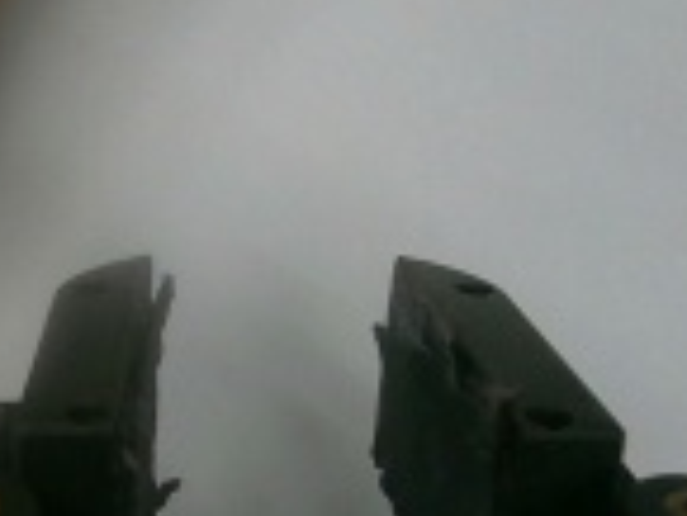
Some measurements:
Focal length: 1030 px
1. Distance of the surface at <338, 7> from camera < 43cm? Answer in JSON.
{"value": true}
2. Would you say the surface at <248, 300> is behind the surface at <665, 182>, depth-wise, from the camera's view? Answer in JSON.
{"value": false}
3. Tell me the distance from the viewpoint to the surface at <210, 485>. Report lengths in centimeters. Answer in JSON.
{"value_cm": 13.5}
4. Looking at this photo, what's the depth of the surface at <561, 149>, in centimeters? Answer in JSON.
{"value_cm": 17.6}
